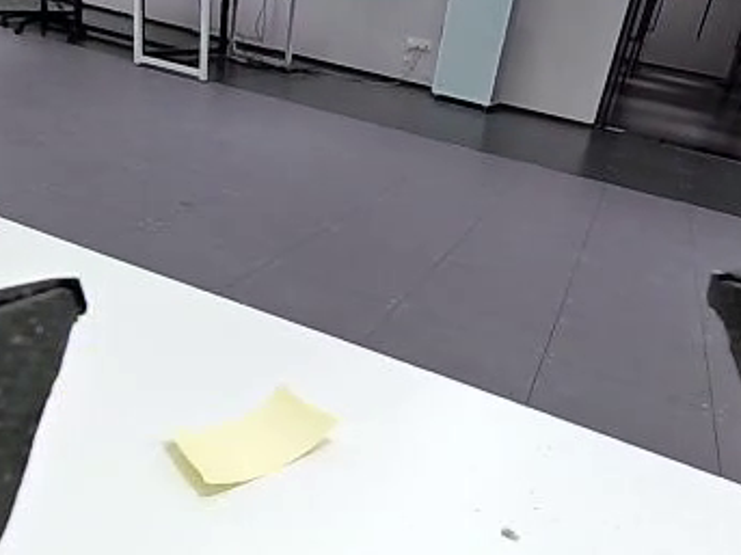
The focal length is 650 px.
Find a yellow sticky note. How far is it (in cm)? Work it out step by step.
Location: (253, 437)
Endpoints: (193, 468), (321, 409)
Span in the image = √((321 - 193)² + (468 - 409)²) = 141 px
True span ≈ 9.0 cm
Distance = focal length · true span / span in the image = 650 · 9.0 / 141 = 41.5 cm
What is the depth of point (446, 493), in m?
0.395
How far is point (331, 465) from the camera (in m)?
0.402
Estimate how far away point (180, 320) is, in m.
0.523
